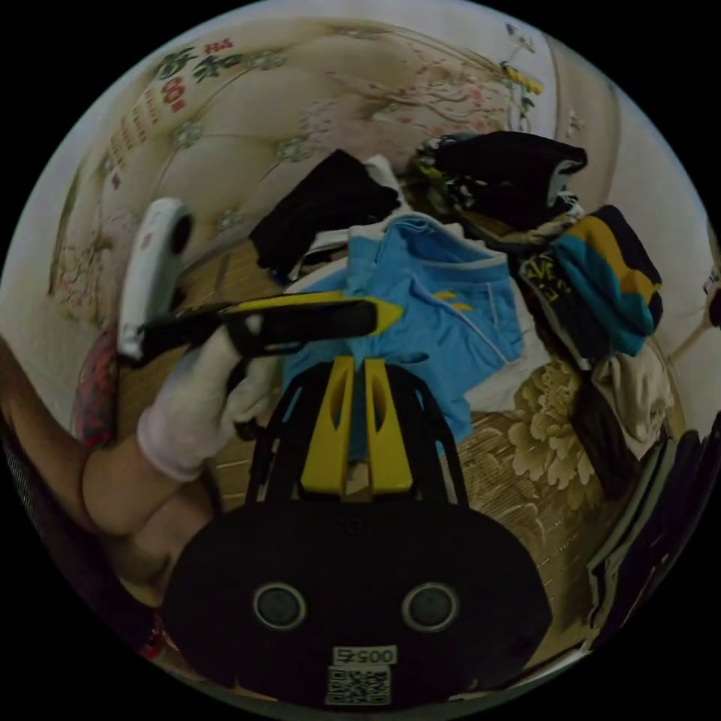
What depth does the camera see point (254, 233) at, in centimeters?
57.5 centimetres

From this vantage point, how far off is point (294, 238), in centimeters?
46.8 centimetres

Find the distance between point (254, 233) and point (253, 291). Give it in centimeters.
22.6 centimetres

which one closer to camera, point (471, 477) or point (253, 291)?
point (471, 477)

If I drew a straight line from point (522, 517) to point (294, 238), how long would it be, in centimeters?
75.8 centimetres

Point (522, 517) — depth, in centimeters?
23.0 centimetres

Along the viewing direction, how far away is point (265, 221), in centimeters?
56.0 centimetres

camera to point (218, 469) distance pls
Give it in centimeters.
34.1 centimetres

